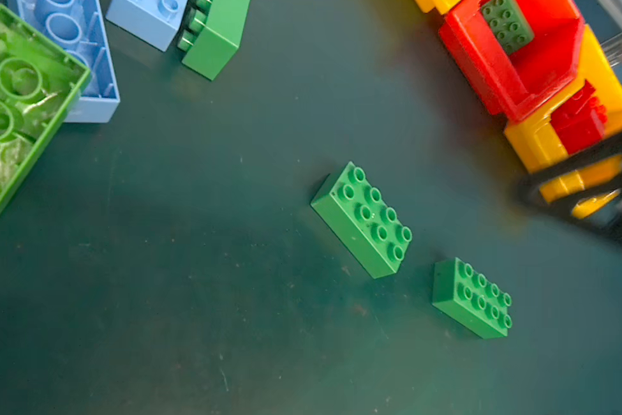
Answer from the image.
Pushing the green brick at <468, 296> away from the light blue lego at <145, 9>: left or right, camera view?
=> right
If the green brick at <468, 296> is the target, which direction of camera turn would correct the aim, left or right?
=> right
